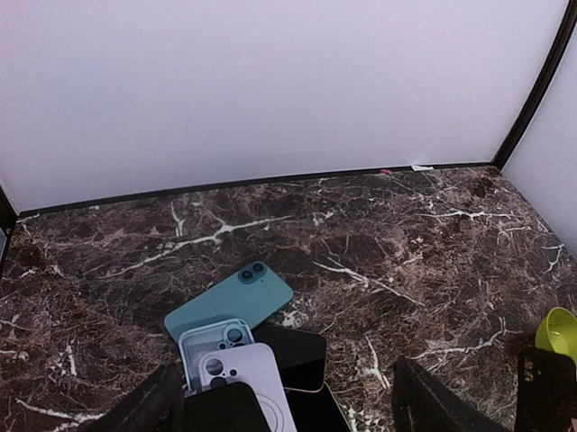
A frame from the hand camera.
To face the dark phone at column 315, row 411 head-on, the hand should translate 32 mm to the right and 204 mm down.
The distance from the fingertips to the black phone at column 299, row 350 is 238 mm.
Relative to the jaws, the side-to-side position of the lilac case at column 251, row 364 is 32 mm to the left.
Measured left/right from the fingertips, the teal phone at column 251, row 294 sits 39 mm to the left.
Counting only the direction the gripper points, the teal phone at column 251, row 294 is ahead of the jaw tips by 221 mm.
